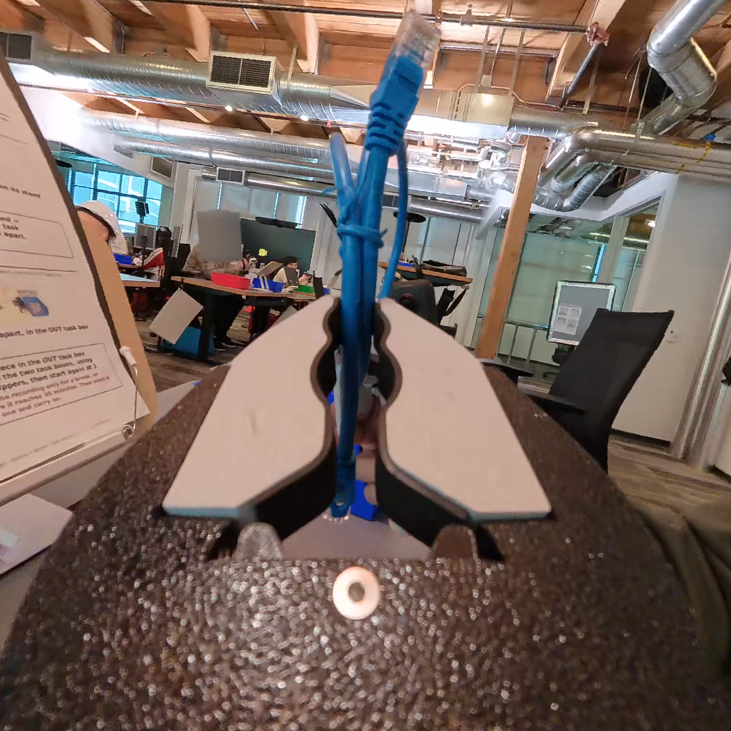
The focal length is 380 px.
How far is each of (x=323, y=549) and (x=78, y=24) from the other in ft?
19.160

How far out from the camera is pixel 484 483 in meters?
0.069

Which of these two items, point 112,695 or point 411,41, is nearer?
point 112,695

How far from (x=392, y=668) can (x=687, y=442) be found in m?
4.509

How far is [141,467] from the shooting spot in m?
0.071

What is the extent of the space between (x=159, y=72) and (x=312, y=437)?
16.494 ft

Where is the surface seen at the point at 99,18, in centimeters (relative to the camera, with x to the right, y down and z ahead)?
(-293.1, -383.3, 378.7)

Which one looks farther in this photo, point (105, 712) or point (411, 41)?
point (411, 41)

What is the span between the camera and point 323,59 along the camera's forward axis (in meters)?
3.820

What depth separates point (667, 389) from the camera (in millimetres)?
3686

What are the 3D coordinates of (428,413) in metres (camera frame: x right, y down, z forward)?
(0.013, 0.010, 0.082)

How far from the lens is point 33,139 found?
34.1 centimetres

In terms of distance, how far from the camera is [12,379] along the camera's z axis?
27.4cm

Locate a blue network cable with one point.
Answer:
(360, 273)

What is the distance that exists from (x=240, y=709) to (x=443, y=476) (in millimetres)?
42

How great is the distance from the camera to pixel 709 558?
13.32 inches

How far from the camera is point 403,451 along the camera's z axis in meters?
0.074
